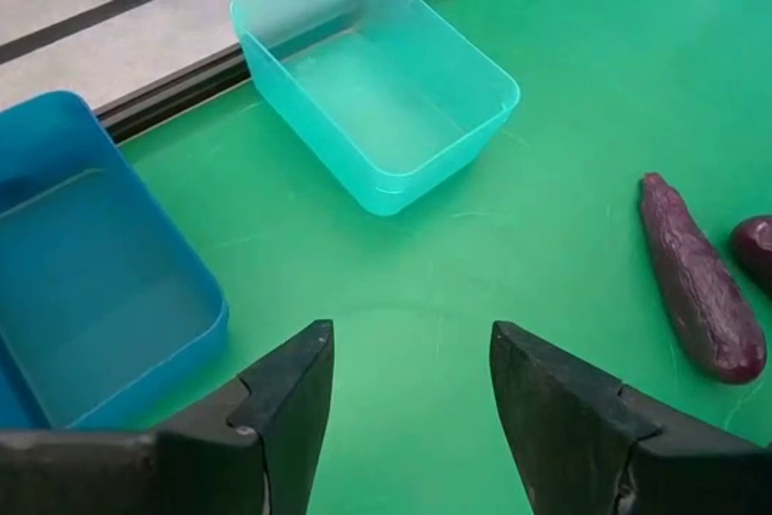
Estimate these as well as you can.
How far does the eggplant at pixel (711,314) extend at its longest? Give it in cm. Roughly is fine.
14 cm
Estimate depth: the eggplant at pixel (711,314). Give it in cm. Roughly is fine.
29 cm
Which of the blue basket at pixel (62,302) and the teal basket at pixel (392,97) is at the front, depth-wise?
the blue basket
